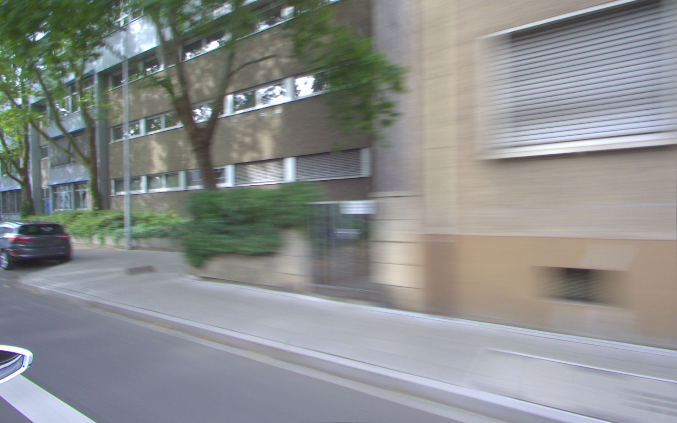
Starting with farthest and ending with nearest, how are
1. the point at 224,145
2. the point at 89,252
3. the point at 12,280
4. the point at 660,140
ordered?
the point at 224,145 > the point at 89,252 > the point at 12,280 > the point at 660,140

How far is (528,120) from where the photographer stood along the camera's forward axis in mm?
4164

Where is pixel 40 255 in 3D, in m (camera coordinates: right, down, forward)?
(-9.34, 1.14, 10.82)

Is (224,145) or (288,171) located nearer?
(288,171)

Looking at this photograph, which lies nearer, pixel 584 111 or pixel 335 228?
pixel 584 111

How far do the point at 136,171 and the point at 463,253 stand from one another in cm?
2560

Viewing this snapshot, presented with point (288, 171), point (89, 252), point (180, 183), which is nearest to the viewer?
point (89, 252)

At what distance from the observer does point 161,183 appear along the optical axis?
2321 centimetres

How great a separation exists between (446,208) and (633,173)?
193 cm

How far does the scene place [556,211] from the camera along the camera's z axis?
3.95 metres

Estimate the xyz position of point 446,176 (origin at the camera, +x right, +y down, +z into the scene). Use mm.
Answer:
(1429, -534, 4583)

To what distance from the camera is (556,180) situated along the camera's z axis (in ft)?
12.9

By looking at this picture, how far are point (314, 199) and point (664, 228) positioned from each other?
14.7 feet

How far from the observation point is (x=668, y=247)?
3.46 m

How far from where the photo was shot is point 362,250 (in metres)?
10.6

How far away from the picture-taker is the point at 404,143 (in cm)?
1734

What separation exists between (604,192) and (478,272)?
5.18ft

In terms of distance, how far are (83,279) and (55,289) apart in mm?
862

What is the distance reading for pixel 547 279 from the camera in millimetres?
4047

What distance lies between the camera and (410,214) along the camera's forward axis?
15.9 ft

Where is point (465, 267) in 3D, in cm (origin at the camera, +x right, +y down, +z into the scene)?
(164, 61, 448)

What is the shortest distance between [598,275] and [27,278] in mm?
11503

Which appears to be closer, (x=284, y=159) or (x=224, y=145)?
(x=284, y=159)
